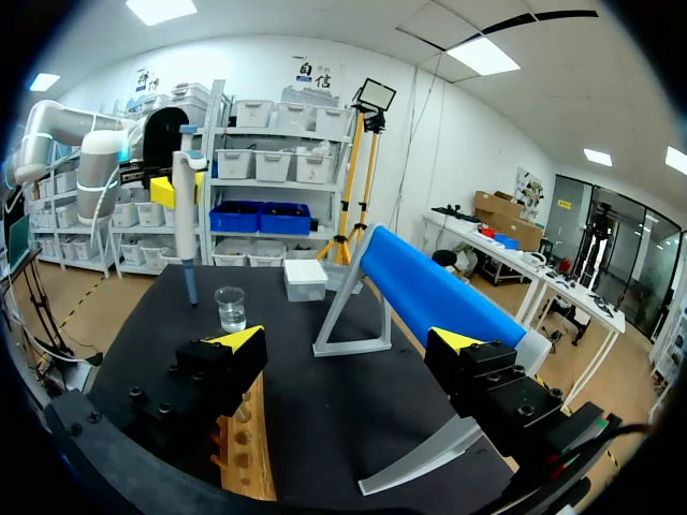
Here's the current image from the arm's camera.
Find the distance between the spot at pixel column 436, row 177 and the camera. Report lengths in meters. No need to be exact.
2.67

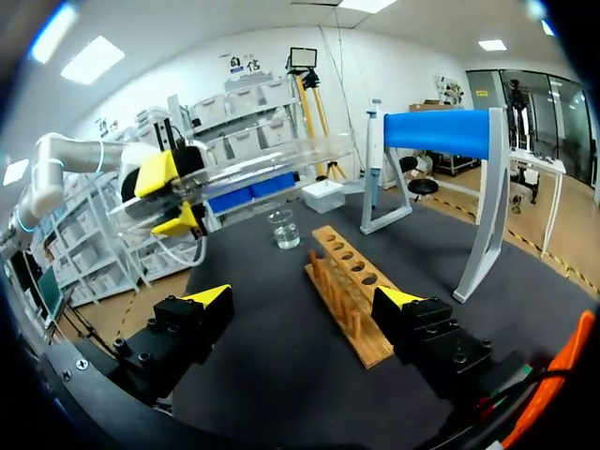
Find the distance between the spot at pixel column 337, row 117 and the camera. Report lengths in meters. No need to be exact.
2.36

